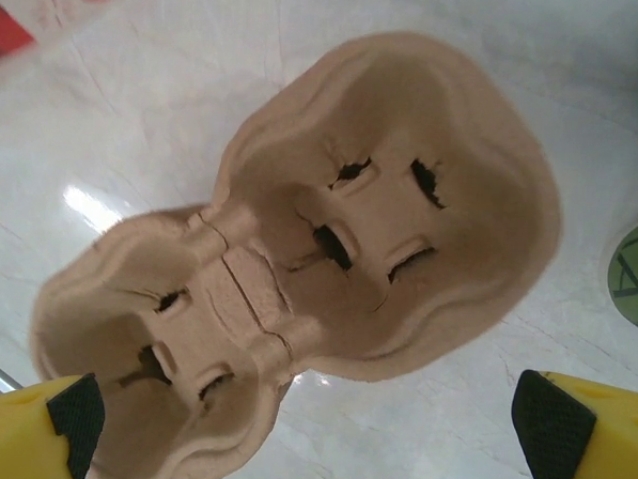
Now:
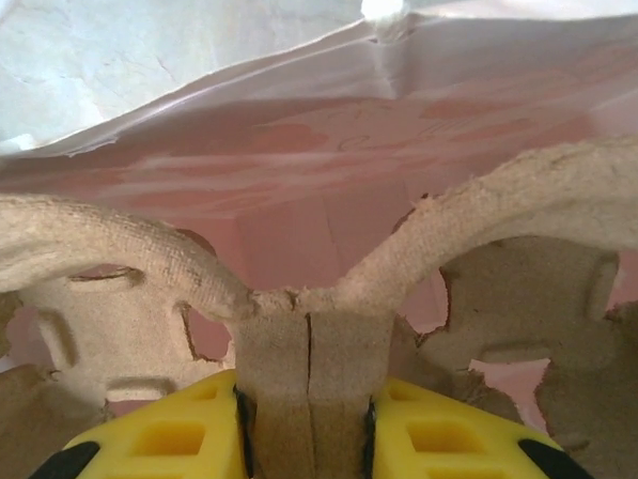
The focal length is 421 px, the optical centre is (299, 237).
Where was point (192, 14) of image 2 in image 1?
out of view
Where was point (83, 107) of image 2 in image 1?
out of view
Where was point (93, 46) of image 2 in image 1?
out of view
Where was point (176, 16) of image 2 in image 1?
out of view
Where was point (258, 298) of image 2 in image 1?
moved
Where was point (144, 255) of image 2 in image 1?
moved
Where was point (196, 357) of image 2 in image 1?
moved
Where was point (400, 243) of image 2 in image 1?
moved
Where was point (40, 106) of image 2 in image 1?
out of view
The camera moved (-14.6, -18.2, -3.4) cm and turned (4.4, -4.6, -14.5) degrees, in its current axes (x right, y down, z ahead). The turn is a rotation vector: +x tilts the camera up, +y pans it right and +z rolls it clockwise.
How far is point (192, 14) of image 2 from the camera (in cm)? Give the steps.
Same point in image 1: out of view, so can't triangulate
Depth by eye ≈ 34.5 cm
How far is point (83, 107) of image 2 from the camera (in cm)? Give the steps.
Same point in image 1: out of view, so can't triangulate
Depth by eye ≈ 37.2 cm
